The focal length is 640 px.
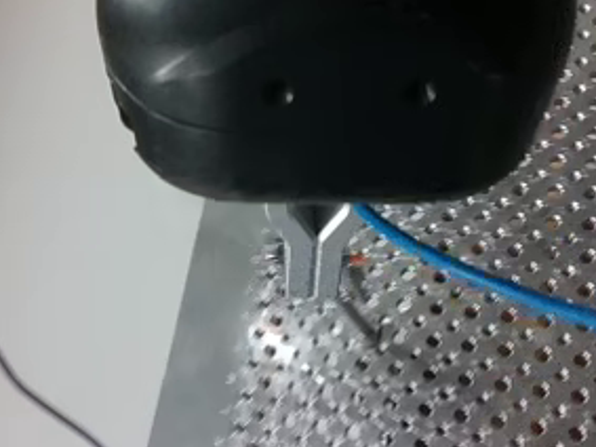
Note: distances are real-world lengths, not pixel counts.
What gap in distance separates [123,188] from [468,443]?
30.6 centimetres

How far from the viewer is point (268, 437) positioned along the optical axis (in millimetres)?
394

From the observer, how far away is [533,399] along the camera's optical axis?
1.191 ft

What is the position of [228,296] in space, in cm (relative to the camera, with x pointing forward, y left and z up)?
(43.3, 4.7, -5.0)

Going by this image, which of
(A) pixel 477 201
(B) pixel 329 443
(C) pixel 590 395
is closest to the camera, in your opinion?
(C) pixel 590 395

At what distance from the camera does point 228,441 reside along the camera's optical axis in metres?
0.398

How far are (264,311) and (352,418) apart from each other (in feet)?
0.292

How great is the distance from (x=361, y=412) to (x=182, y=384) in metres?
0.120

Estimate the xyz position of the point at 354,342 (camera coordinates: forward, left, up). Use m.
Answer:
(0.400, -0.035, -0.074)

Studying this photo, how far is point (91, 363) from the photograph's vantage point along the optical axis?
1.461 ft

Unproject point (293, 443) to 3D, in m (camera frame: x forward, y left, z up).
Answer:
(0.388, 0.003, -0.134)

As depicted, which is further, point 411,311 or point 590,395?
point 411,311

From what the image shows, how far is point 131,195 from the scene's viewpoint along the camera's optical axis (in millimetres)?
490

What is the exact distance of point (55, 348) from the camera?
0.457 meters

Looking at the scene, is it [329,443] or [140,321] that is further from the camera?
[140,321]

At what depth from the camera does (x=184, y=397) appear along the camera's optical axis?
41.5 cm

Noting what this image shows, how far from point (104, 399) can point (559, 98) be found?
36.1 centimetres

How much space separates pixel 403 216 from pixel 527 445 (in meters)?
0.153

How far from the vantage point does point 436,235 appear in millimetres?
411

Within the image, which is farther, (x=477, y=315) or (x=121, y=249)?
(x=121, y=249)

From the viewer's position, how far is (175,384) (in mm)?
419

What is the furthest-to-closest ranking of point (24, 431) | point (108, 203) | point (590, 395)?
point (108, 203) → point (24, 431) → point (590, 395)

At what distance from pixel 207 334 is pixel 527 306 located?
0.201 metres
